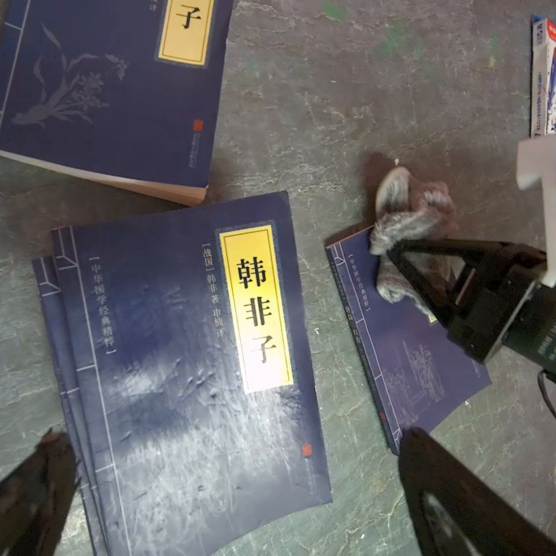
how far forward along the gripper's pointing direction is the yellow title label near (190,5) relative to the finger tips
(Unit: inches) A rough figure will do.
8
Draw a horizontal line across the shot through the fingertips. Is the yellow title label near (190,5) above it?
yes
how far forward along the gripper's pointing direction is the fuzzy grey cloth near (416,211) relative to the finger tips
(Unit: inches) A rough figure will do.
8
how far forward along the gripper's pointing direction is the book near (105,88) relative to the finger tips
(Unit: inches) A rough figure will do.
7
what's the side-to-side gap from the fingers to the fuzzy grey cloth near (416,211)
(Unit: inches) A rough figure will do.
6 to the right
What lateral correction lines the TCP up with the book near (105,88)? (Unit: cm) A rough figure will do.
8 to the left
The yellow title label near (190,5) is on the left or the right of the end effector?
left
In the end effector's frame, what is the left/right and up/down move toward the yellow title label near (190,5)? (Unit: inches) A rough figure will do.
1 to the left, 5 up
